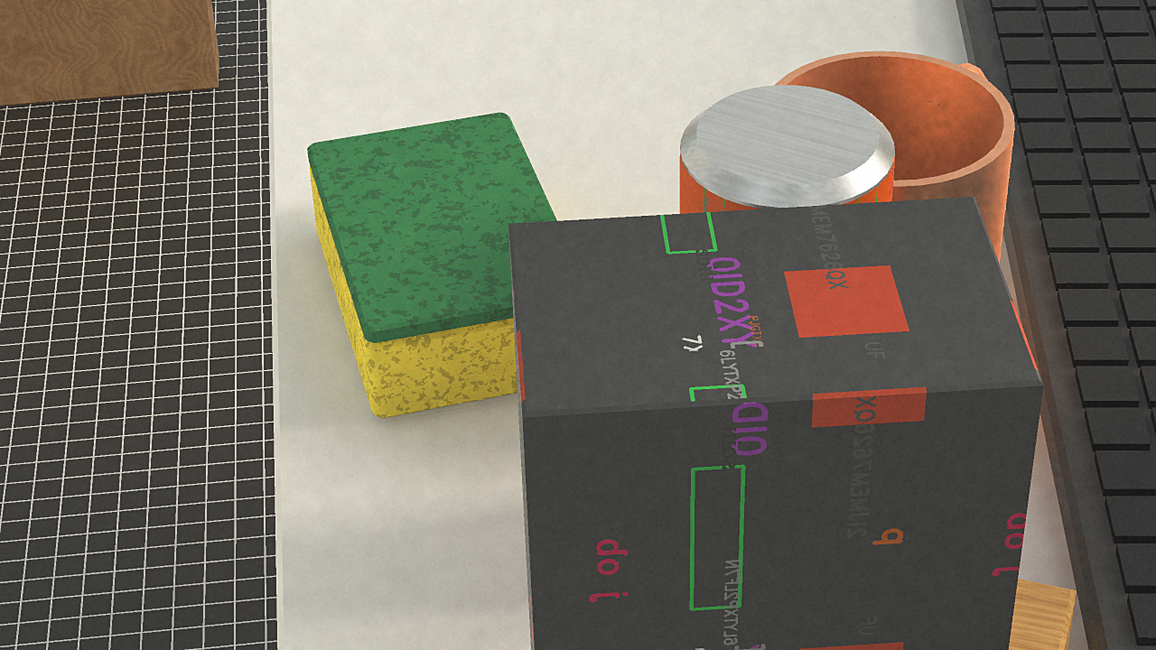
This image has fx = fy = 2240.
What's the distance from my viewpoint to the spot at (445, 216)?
Around 69.9 centimeters.
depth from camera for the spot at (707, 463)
Around 43.4 centimeters.
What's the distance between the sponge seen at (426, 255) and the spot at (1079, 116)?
Around 24.1 centimeters.
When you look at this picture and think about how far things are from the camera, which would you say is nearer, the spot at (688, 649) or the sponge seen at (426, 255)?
The spot at (688, 649).
